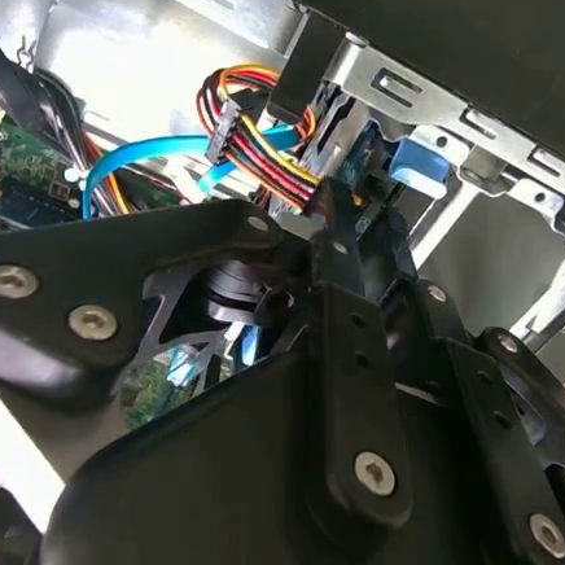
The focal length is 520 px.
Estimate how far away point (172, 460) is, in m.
0.061
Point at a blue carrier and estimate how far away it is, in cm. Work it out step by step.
Pixel: (421, 162)
Endpoints: (394, 156), (445, 180)
Span in pixels = √((445 − 394)² + (180 − 156)²) = 56 px
Physical span ≈ 1.6 cm
Depth = focal length × physical span / span in pixels = 520 × 1.6 / 56 = 14.9 cm
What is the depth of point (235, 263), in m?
0.106
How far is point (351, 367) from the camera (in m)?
0.080
